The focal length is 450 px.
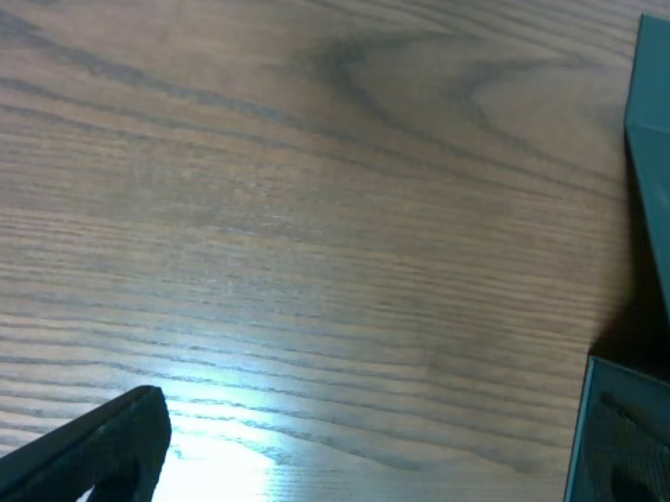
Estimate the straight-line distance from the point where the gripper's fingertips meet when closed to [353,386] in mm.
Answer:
205

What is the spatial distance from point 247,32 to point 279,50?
2.2 centimetres

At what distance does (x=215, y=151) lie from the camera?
0.935 ft

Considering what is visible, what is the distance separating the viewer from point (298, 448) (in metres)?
0.291

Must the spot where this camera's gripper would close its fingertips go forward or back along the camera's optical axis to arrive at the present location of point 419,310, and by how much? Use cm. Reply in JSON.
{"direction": "forward", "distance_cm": 19.9}

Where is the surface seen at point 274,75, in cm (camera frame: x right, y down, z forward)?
(-3.7, -10.9, 28.6)

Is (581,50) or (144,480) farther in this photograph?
(581,50)

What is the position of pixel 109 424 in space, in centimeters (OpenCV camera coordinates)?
(-3.8, 2.9, 7.9)

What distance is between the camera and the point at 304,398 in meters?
0.290

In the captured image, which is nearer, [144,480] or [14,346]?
[144,480]

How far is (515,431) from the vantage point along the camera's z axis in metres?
0.299

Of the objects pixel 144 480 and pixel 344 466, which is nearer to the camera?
pixel 144 480

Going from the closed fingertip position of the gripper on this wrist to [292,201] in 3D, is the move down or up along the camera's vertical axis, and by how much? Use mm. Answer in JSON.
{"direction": "up", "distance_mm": 65}

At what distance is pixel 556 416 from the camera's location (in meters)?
0.301

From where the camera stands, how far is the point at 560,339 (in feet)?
0.985

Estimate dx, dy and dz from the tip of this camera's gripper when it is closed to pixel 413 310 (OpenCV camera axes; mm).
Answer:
(45, 5, 199)

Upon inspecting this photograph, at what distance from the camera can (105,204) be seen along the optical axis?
11.09 inches

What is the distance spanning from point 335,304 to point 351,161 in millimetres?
92

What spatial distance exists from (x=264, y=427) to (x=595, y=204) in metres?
0.267

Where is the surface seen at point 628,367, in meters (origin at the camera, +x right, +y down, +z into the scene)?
(0.182, 0.072, 0.265)

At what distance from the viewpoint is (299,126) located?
11.33 inches

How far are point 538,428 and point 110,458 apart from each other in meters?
0.296

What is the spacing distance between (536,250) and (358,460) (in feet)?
0.602

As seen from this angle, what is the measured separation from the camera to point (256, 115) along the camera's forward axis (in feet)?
0.939

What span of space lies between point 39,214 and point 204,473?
0.606 ft
